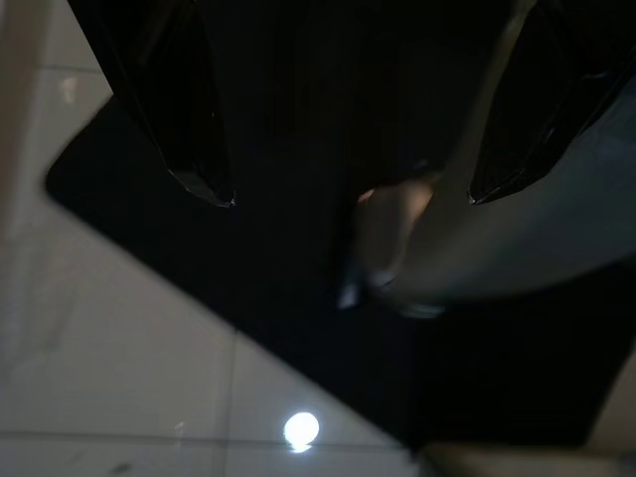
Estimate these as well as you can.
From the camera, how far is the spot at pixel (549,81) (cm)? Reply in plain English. Somewhere near 7.8 centimeters.
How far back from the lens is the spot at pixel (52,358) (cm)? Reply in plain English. The camera is 67.7 centimeters from the spot at pixel (52,358).
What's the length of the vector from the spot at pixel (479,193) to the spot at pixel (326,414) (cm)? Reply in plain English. ~64.5 centimeters
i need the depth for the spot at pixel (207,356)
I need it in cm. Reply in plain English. Its depth is about 68.5 centimeters.
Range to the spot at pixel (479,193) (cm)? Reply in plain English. Roughly 11.0 centimeters from the viewpoint.
